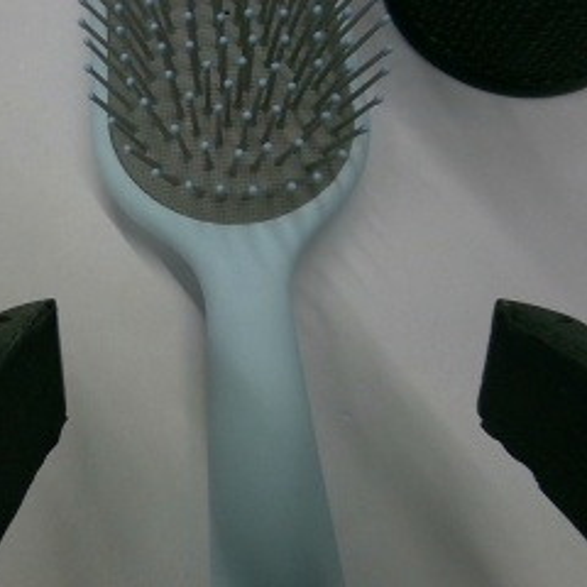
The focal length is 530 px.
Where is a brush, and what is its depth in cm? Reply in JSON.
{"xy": [233, 81], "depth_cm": 12.9}
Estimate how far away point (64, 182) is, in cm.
14.7
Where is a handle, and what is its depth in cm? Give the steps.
Location: (272, 544)
Opposite edges: (210, 431), (312, 423)
Span in pixels = √((312 - 210)² + (431 - 423)²) = 102 px
True span ≈ 2.3 cm
Distance from the camera = focal length × true span / span in pixels = 530 × 2.3 / 102 = 12.0 cm
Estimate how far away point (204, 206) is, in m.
0.126
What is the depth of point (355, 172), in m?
0.132
